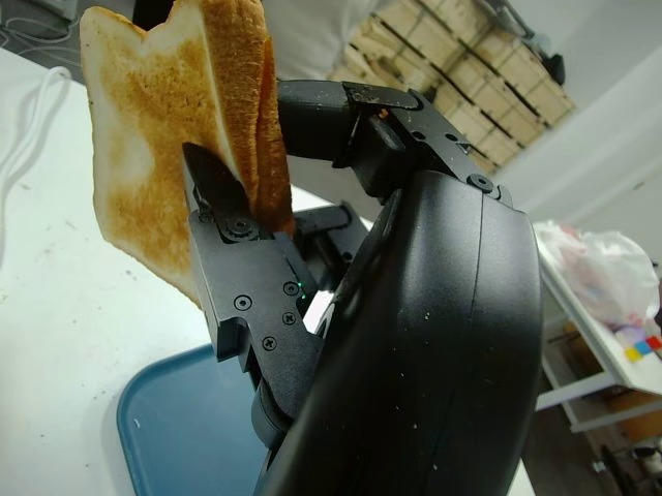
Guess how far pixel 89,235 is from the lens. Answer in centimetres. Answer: 27.4 centimetres, roughly.
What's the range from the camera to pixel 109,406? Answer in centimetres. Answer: About 21.0 centimetres.
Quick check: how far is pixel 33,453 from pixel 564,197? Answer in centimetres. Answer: About 367.7 centimetres.
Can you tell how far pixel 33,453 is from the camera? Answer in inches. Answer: 6.9 inches from the camera.
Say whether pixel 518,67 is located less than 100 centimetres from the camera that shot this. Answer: no
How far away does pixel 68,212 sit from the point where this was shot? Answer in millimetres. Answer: It's 276 millimetres away.
